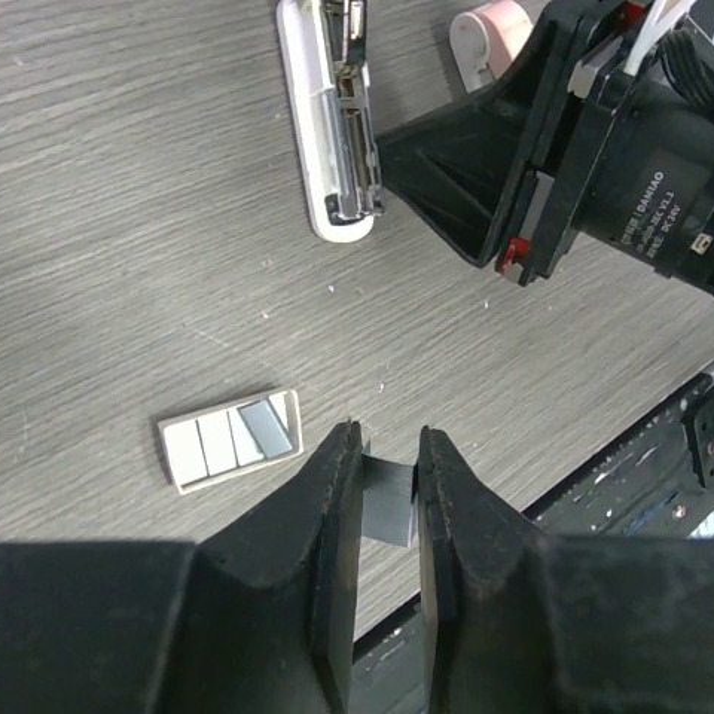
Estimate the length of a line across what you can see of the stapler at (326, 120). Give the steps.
Physical span ≈ 3.3 cm
Edges: (293, 123), (369, 117)
Apparent span = √((369 - 293)² + (123 - 117)²) = 76 px
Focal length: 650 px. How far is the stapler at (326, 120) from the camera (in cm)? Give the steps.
Distance from the camera = focal length × physical span / apparent span = 650 × 3.3 / 76 = 28.2 cm
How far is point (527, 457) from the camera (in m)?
0.384
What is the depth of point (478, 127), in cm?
23.4
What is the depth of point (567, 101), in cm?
19.9
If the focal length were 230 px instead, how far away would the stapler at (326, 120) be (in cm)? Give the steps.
Distance from the camera = focal length × physical span / apparent span = 230 × 3.3 / 76 = 10.0 cm
